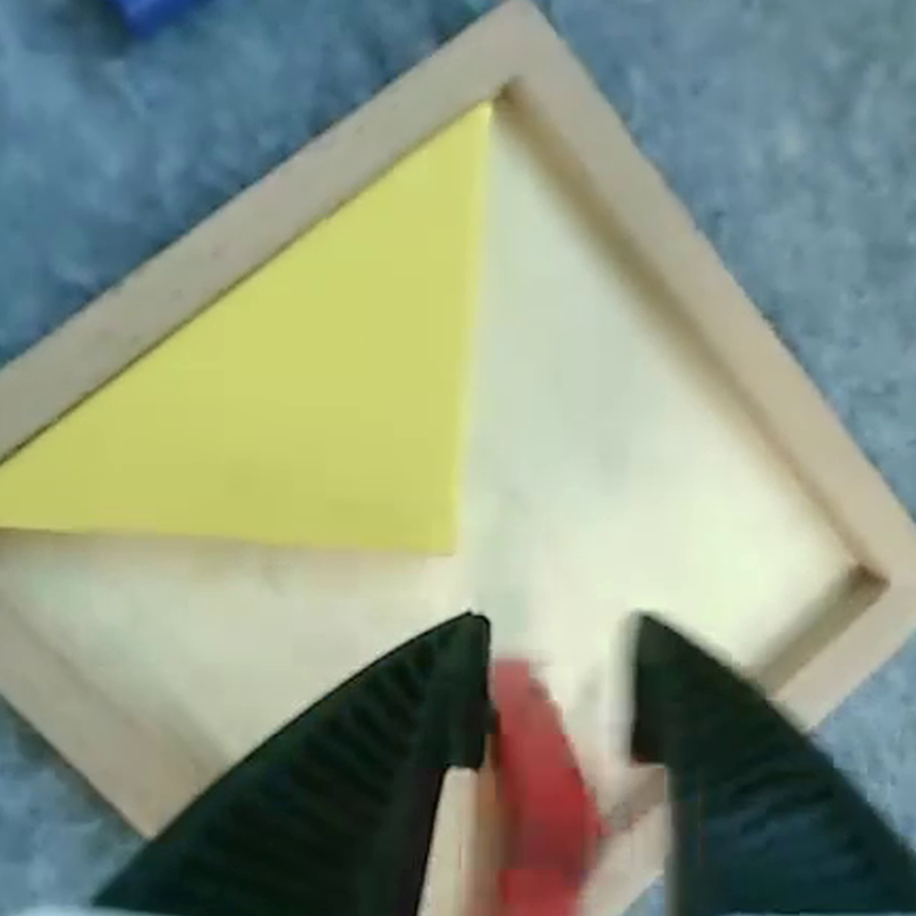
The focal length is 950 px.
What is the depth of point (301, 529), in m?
0.135
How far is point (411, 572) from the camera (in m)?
0.146
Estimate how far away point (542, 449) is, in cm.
15.2
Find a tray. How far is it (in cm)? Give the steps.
Position in the image: (709, 316)
Edges: (104, 797), (761, 315)
Size in pixels = sqrt((761 - 104)^2 + (797 - 315)^2) = 815 px
Physical size: about 12.1 cm
Depth = focal length * physical size / size in pixels = 950 * 12.1 / 815 = 14.1 cm
